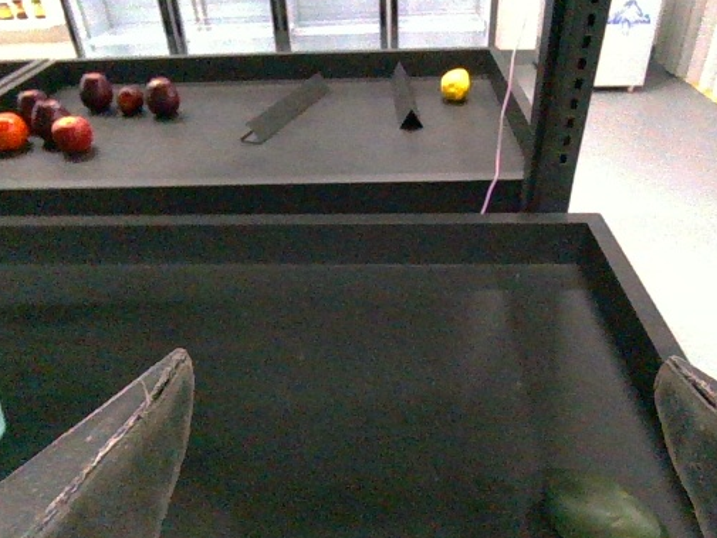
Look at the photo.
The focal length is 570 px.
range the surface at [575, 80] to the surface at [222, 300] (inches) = 21.0
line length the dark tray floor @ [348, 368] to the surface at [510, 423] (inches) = 7.4
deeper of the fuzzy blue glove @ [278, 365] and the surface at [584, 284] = not in frame
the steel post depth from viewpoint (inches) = 25.6
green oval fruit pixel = [606, 520]
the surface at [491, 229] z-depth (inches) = 30.4
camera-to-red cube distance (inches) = red cube not visible
